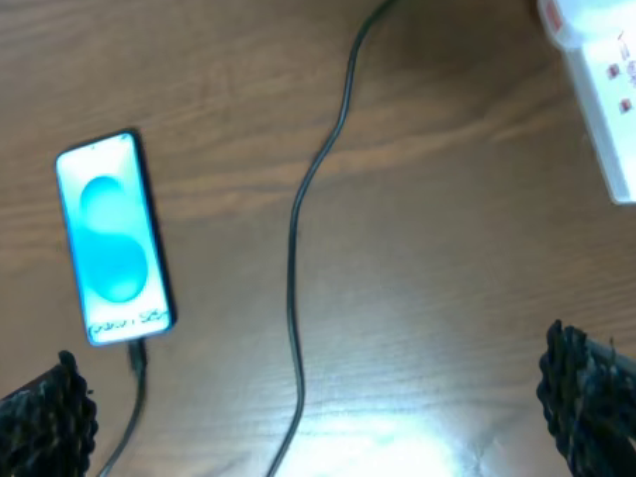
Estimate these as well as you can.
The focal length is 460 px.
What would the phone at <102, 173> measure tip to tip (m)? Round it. That's around 0.16 metres.
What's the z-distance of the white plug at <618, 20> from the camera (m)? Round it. Roughly 0.25 metres.
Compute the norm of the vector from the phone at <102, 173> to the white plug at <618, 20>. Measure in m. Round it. It comes to 0.36 metres.
